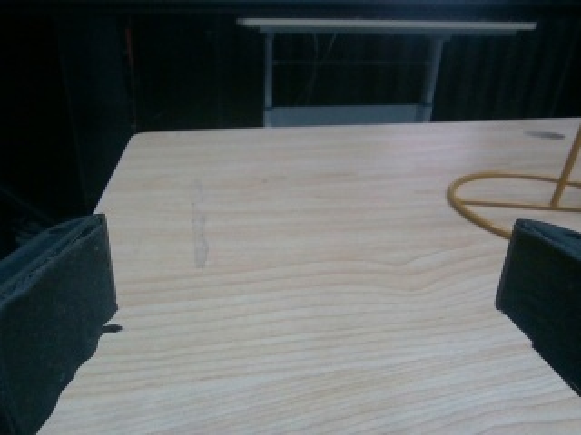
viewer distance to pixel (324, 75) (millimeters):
1920
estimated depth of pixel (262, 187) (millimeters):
364
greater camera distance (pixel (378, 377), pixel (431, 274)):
pixel (431, 274)
